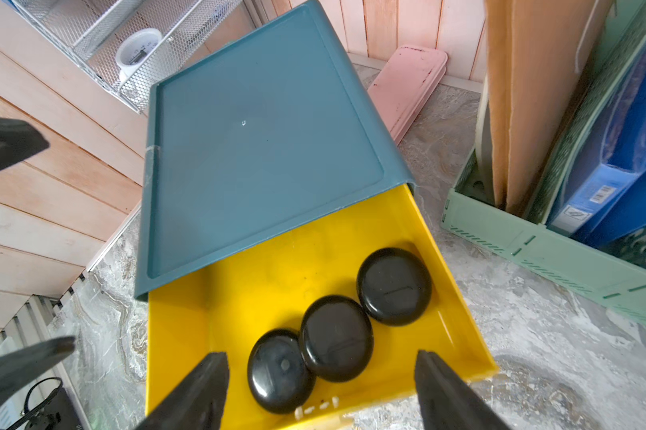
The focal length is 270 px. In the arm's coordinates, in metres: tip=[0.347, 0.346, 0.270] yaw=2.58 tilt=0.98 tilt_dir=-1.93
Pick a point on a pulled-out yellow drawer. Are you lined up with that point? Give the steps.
Pulled-out yellow drawer: pixel (245, 293)
Where the gripper would land if lowered vertically: (362, 365)
Offset right in the image ~ -0.094 m
Offset up in the image ~ 0.047 m
Image right, in the arm's axes = (cos(yaw), sin(yaw)) = (cos(2.58), sin(2.58)) = (-0.846, 0.533)
Image up, in the arm's axes = (-sin(yaw), cos(yaw)) = (-0.533, -0.846)
Move = offset right * image right + offset up * image up = -0.094 * (-0.846, 0.533) + 0.047 * (-0.533, -0.846) = (0.054, -0.090) m
Goal = tip + move = (0.347, 0.346) + (0.054, -0.090) = (0.401, 0.256) m
Distance to move = sqrt(0.054**2 + (-0.090)**2) = 0.105 m
Lined up (within 0.02 m)? 0.105 >= 0.02, so no
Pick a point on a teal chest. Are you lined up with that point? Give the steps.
Teal chest: pixel (261, 143)
Where the gripper would land if lowered vertically: (362, 365)
Offset right in the image ~ -0.055 m
Offset up in the image ~ 0.131 m
Image right, in the arm's axes = (cos(yaw), sin(yaw)) = (cos(2.58), sin(2.58)) = (-0.846, 0.533)
Image up, in the arm's axes = (-sin(yaw), cos(yaw)) = (-0.533, -0.846)
Move = offset right * image right + offset up * image up = -0.055 * (-0.846, 0.533) + 0.131 * (-0.533, -0.846) = (-0.023, -0.140) m
Goal = tip + move = (0.347, 0.346) + (-0.023, -0.140) = (0.324, 0.206) m
Distance to move = sqrt((-0.023)**2 + (-0.140)**2) = 0.142 m
Lined up (within 0.02 m)? 0.142 >= 0.02, so no
